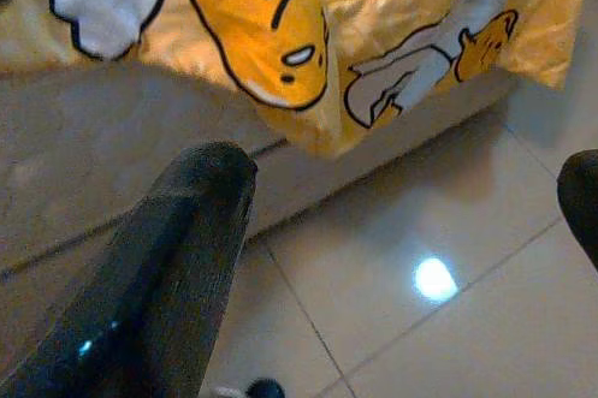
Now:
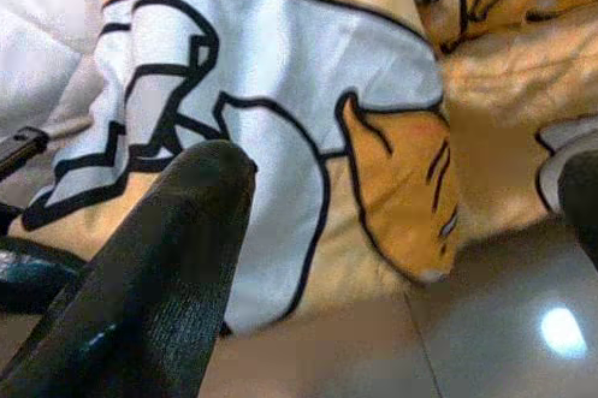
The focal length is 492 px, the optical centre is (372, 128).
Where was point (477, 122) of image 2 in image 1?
hidden
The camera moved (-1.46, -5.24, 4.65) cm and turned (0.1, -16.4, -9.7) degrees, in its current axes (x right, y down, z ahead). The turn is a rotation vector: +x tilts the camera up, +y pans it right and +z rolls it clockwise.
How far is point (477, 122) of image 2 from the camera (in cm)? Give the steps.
In image 1: hidden, so can't triangulate
Depth by eye ≈ 40.0 cm
